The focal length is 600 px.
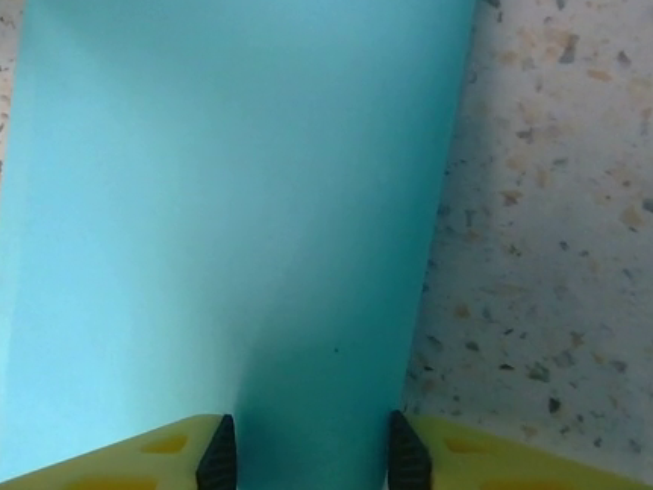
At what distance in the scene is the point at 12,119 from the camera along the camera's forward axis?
0.389ft

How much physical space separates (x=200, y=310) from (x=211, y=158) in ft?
0.083

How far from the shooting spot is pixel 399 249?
0.090m

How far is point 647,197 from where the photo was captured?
0.093 m

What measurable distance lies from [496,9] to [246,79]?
42 millimetres

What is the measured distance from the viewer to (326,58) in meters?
0.091

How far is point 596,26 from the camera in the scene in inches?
3.65

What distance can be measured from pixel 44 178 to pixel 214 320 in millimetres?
47

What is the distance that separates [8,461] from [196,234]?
68 millimetres

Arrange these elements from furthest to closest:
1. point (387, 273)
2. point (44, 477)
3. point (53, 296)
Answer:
point (53, 296), point (387, 273), point (44, 477)

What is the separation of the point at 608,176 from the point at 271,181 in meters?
0.053

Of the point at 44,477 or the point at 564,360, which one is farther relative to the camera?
the point at 564,360

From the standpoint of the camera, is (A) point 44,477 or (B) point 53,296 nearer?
(A) point 44,477

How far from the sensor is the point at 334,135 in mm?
90

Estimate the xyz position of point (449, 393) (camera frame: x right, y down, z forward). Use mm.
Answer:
(21, 25, 103)

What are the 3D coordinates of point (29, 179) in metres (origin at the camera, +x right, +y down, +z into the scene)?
(-0.059, -0.013, 0.115)

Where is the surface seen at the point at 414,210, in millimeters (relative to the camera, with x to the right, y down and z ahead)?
(13, -5, 91)

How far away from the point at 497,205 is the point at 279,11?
0.047 meters

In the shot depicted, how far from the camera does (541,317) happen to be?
9.9cm

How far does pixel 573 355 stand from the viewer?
0.098m

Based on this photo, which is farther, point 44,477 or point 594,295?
point 594,295

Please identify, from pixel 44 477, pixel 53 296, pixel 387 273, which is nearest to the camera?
pixel 44 477

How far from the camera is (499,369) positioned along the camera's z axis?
0.101 m
